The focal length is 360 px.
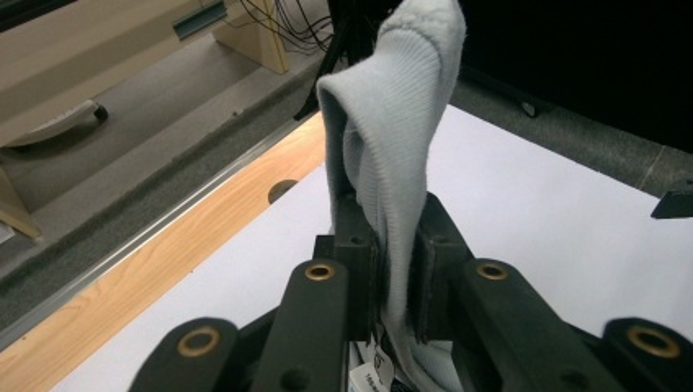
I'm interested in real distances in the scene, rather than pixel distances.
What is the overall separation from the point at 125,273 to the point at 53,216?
119.3 centimetres

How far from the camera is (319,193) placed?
0.433m

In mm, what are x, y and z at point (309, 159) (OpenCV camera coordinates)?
(-52, -52, 496)

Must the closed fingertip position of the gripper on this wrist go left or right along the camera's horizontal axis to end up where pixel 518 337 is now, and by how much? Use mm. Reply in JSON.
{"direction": "right", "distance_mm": 17}

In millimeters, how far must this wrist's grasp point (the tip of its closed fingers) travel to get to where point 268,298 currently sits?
280

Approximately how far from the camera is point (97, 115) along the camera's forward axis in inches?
61.47

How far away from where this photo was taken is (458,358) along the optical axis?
7.5 cm

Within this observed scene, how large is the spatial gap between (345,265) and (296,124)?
140.2 cm

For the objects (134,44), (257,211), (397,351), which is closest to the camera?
(397,351)

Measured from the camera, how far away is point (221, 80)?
1.644 m

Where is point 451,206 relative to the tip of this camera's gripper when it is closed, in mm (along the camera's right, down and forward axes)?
(108, 4, 285)

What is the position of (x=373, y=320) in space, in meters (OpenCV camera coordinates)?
(0.006, 0.030, 0.086)

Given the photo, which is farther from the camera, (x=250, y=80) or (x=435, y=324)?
(x=250, y=80)

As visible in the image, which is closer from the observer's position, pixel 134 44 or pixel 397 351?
pixel 397 351

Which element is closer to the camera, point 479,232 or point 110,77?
point 479,232

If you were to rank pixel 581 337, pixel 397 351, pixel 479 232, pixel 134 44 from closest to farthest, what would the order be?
pixel 581 337, pixel 397 351, pixel 479 232, pixel 134 44

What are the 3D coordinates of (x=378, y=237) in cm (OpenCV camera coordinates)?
(0.8, 1.0, 8.7)

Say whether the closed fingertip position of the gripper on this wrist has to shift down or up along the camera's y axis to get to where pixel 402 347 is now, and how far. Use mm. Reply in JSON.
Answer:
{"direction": "down", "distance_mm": 30}

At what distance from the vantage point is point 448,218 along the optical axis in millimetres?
89

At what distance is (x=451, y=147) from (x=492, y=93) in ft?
3.759

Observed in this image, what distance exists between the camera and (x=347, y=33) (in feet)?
4.240

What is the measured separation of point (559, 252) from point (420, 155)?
34.0 cm

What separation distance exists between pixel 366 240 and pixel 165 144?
156.3cm

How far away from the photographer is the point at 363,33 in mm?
1293

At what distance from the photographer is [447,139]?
18.00 inches

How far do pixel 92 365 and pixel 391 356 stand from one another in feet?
1.250

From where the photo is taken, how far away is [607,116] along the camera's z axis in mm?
1080
